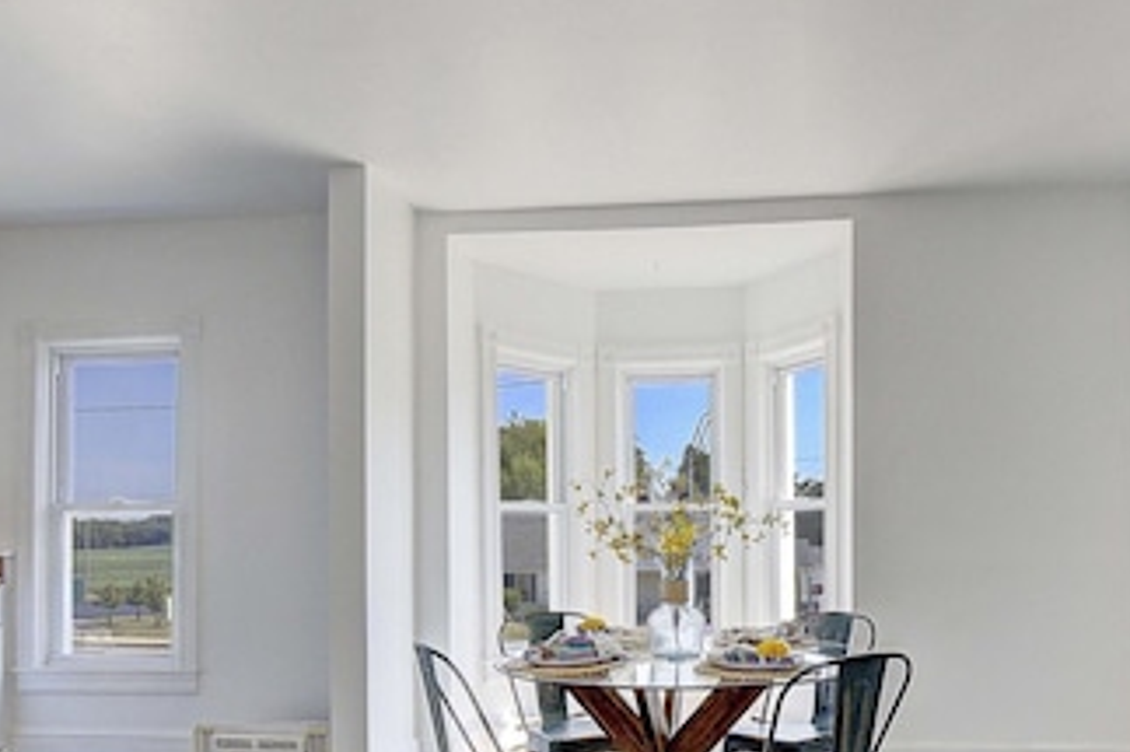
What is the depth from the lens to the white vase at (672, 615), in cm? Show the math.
Opposite edges: (675, 579), (675, 661)
True size across the line of sight ≈ 28.6 cm
Size in pixels = 661 - 579 = 82 px
Focal length ≈ 1020 px
Depth = focal length × true size / size in pixels = 1020 × 28.6 / 82 = 355.8 cm
